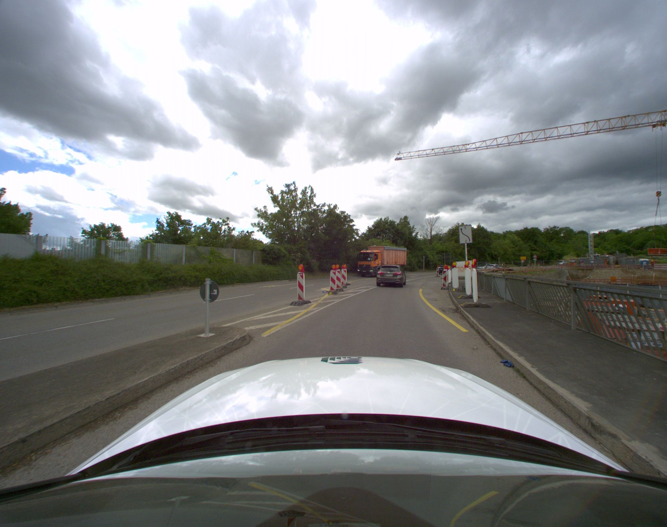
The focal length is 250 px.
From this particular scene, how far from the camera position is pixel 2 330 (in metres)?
5.77

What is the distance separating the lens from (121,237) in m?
46.1

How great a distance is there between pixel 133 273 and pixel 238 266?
6657 millimetres

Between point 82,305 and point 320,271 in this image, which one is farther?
point 320,271

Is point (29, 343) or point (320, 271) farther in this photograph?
point (320, 271)

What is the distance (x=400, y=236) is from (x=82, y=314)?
47.8 metres

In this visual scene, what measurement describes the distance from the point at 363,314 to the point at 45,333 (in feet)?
24.0

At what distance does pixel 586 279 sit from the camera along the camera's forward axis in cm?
442

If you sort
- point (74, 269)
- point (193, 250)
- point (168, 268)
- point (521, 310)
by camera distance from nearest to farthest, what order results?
point (521, 310) → point (74, 269) → point (168, 268) → point (193, 250)

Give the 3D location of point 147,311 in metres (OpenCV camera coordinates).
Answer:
(-6.00, 1.53, 7.86)

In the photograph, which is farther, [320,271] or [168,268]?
[320,271]

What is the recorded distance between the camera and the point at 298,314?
7.21m

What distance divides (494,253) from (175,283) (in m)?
71.1

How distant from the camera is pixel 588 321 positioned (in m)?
5.01

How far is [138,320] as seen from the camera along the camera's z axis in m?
6.71

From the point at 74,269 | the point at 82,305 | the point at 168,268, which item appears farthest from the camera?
the point at 168,268

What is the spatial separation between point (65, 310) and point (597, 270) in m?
77.6

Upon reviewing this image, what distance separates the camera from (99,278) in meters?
10.4

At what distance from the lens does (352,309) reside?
8.02m

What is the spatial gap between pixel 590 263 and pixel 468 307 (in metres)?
75.2

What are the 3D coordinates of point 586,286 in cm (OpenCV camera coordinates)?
(460, 44, 463)

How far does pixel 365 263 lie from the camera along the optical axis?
30284 millimetres

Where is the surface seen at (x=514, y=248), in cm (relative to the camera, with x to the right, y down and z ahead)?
(5309, -410, 7525)
